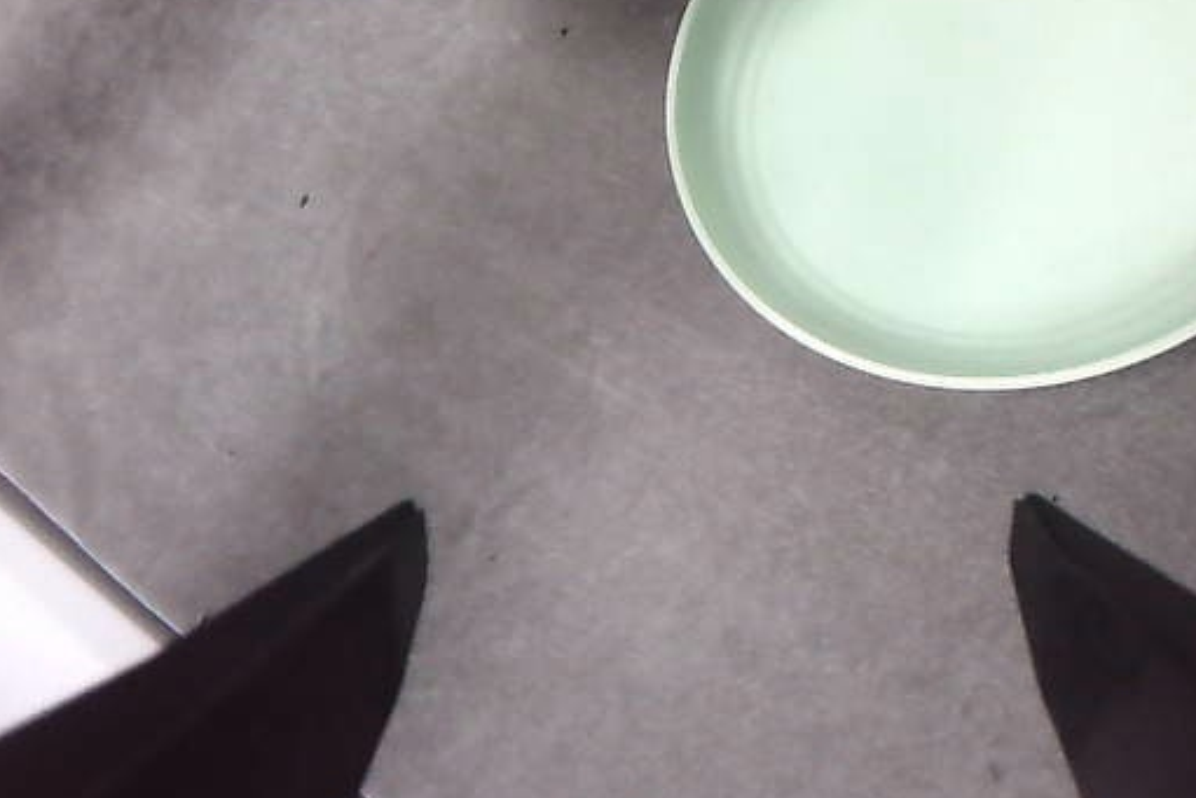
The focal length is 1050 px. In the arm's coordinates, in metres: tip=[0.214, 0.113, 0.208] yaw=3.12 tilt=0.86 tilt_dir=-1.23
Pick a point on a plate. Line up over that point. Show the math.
Plate: pixel (1028, 73)
Going straight down, the gripper lands at: (977, 654)
Gap right in the picture ~ 0.032 m
Gap up in the picture ~ 0.169 m
Picture right, in the arm's axes = (cos(yaw), sin(yaw)) = (cos(3.12), sin(3.12)) = (-1.000, 0.022)
Picture up, in the arm's axes = (-sin(yaw), cos(yaw)) = (-0.022, -1.000)
Move = gap right * picture right + gap up * picture up = 0.032 * (-1.000, 0.022) + 0.169 * (-0.022, -1.000) = (-0.036, -0.168) m
Target = tip + move = (0.214, 0.113) + (-0.036, -0.168) = (0.178, -0.055) m
Length of the move = sqrt((-0.036)**2 + (-0.168)**2) = 0.172 m
Lined up before moving (within 0.02 m)? 0.172 >= 0.02, so no
